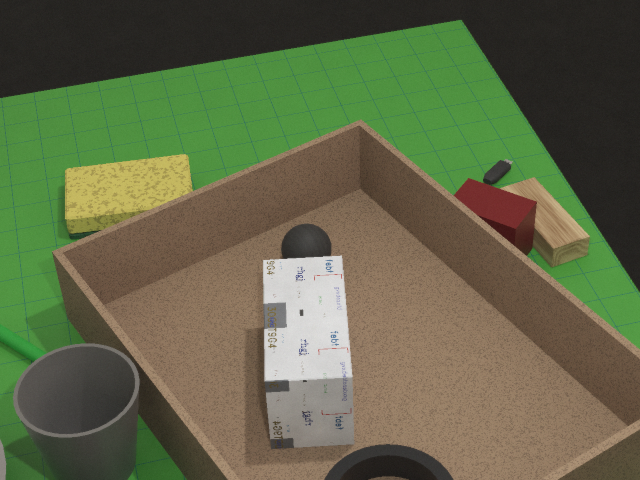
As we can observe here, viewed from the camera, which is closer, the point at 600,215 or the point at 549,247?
the point at 549,247

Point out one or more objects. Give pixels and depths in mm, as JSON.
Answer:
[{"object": "cup", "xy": [80, 405], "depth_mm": 939}, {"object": "plug", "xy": [497, 172], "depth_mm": 1164}]

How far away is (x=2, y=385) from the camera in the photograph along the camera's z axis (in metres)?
1.00

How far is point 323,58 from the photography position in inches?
52.46

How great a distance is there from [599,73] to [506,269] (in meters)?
1.96

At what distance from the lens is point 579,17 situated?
3.04 meters

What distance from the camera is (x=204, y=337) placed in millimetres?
1025

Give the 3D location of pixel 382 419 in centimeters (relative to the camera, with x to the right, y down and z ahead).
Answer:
(4.7, 13.6, 95.3)

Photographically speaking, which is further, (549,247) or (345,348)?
(549,247)

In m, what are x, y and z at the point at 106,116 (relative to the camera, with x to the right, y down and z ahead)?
(-0.215, -0.124, 1.268)

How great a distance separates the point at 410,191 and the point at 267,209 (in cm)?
12.7

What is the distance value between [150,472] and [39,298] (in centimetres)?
22.0

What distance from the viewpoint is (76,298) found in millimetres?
994

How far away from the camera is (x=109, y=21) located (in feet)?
10.17

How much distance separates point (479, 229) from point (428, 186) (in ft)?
0.22

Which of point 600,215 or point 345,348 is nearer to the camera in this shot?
point 345,348

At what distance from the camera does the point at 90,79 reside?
2.91 m

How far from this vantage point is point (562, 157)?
8.626 ft
